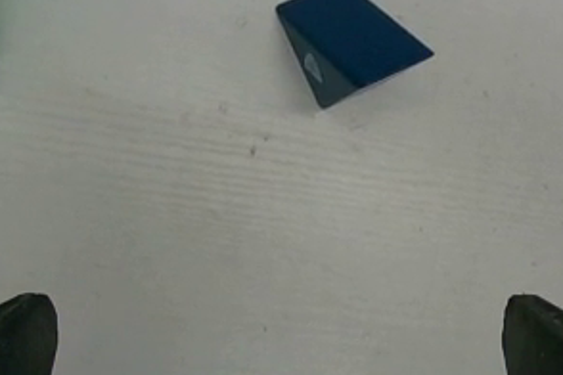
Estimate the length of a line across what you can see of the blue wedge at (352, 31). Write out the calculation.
Physical size ~ 3.4 cm
Opposite edges: (297, 59), (387, 15)
Size in the image = sqrt((387 - 297)**2 + (59 - 15)**2) = 100 px
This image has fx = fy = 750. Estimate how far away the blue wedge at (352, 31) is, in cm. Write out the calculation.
Distance = focal length * physical size / size in the image = 750 * 3.4 / 100 = 25.5 cm
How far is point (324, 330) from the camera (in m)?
0.27
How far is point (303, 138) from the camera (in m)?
0.27
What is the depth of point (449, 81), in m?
0.29
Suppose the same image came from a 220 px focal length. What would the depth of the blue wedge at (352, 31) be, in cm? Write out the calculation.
Distance = focal length * physical size / size in the image = 220 * 3.4 / 100 = 7.5 cm
